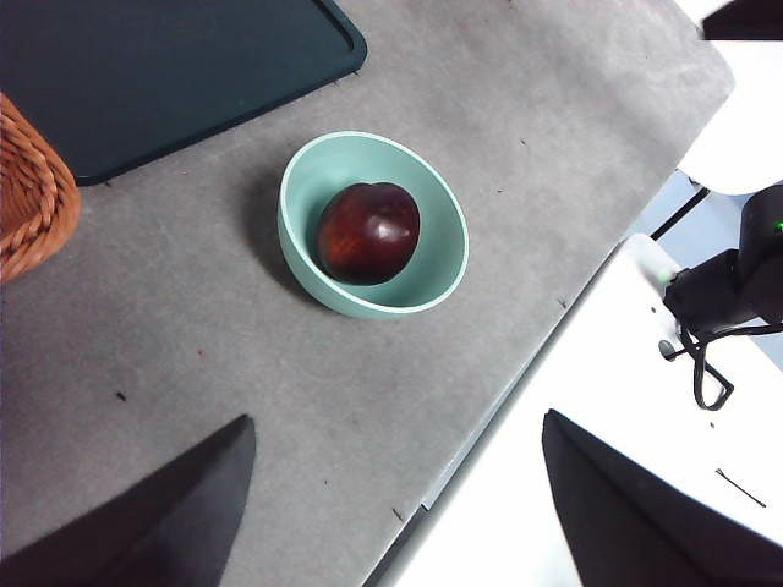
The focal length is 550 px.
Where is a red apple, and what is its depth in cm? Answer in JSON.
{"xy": [368, 225], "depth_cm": 31.8}
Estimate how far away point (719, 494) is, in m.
0.441
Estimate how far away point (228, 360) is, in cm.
30.6
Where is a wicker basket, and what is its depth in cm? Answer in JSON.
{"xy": [39, 195], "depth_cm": 23.7}
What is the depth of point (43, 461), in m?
0.250
